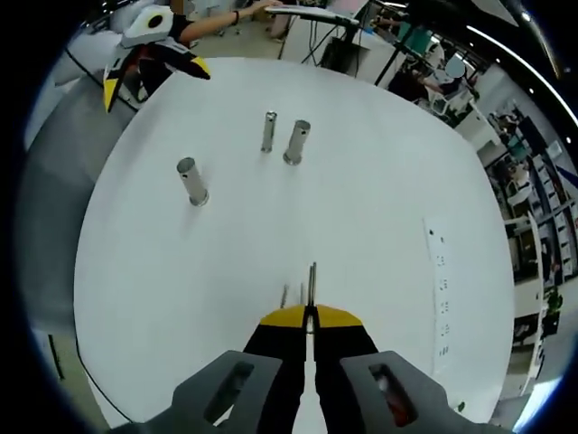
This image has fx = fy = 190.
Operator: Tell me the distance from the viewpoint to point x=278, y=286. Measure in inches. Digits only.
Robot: 7.7
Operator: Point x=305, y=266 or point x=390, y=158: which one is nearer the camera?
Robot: point x=305, y=266
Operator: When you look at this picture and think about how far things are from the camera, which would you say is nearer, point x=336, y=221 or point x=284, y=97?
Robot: point x=336, y=221
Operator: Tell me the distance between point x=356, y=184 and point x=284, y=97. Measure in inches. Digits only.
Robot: 8.9
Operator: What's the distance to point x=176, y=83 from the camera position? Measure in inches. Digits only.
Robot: 11.1
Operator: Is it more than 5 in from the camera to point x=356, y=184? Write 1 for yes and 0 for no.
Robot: 1
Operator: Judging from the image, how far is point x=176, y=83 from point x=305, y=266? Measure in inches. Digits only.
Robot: 18.7
